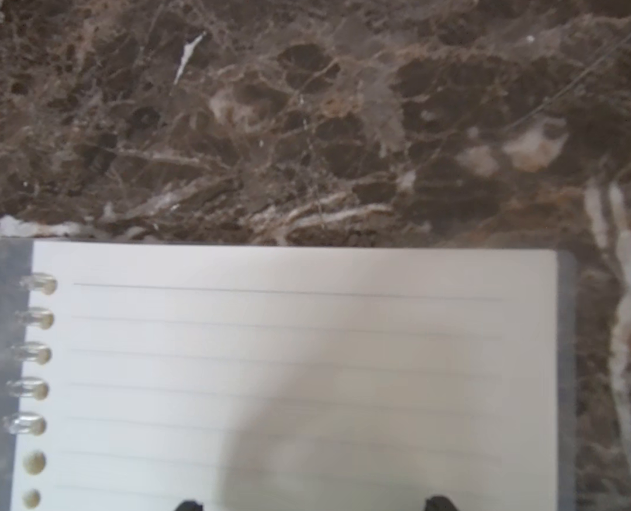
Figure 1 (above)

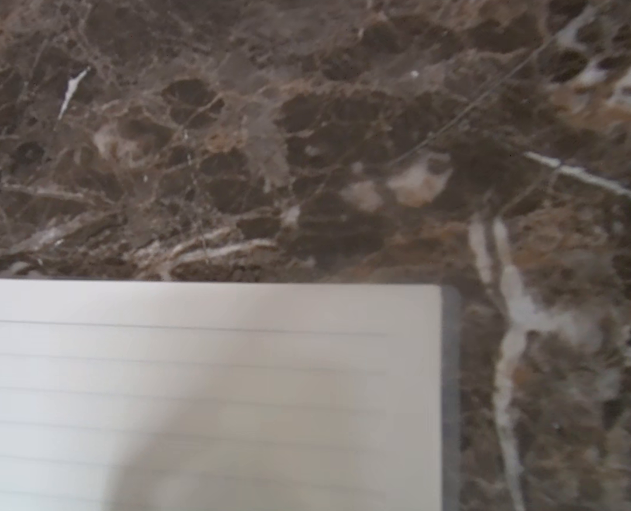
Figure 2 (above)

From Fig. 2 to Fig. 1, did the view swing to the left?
Yes.
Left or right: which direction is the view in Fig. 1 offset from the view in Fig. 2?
Left.
